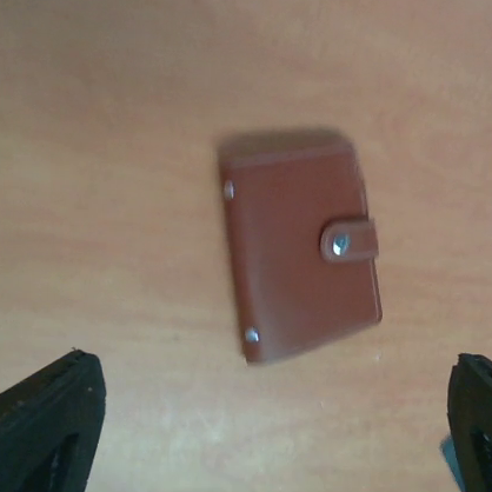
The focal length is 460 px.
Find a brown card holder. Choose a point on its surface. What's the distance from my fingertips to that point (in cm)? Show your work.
Where the fingertips would meet: at (276, 377), depth ≈ 9.5 cm
Brown card holder: at (301, 232), depth ≈ 23.6 cm
Forward = object depth - fingertip depth = 23.6 - 9.5 = 14.1 cm
Right of the fingertips ≈ 1.4 cm
Down from the fingertips ≈ -2.5 cm
Straight-line distance = √(forward² + right² + down²) = √(14.1² + 1.4² + (-2.5)²) = 14.4 cm
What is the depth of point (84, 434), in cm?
8.5
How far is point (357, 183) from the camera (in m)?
0.251
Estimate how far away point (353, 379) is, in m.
0.271
